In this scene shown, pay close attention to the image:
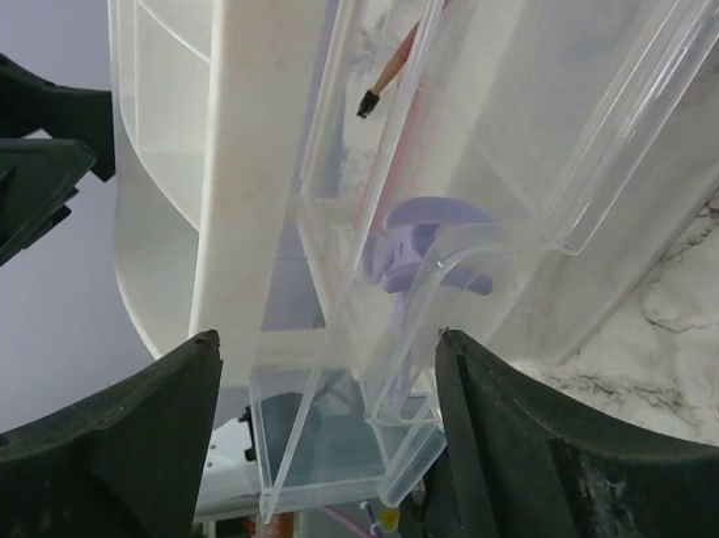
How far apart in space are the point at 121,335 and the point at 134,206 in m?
0.448

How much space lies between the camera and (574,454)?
0.061m

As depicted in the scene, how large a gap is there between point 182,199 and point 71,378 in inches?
24.75

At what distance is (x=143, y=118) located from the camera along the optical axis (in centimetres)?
19.1

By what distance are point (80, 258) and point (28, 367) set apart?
164 millimetres

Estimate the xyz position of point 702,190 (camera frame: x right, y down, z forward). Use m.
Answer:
(0.160, -0.037, 0.240)

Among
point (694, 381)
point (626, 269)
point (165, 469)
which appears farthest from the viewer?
point (626, 269)

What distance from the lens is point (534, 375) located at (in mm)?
345

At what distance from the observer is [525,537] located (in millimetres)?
76

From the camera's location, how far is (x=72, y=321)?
2.222ft

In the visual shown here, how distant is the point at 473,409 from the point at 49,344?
28.39 inches

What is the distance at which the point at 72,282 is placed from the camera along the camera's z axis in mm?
667

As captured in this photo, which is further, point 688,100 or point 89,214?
point 89,214

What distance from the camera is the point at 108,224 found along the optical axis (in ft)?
2.197

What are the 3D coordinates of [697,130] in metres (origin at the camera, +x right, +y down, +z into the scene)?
(0.160, -0.066, 0.244)

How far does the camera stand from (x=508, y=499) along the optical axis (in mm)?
84

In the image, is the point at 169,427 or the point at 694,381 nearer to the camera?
the point at 169,427

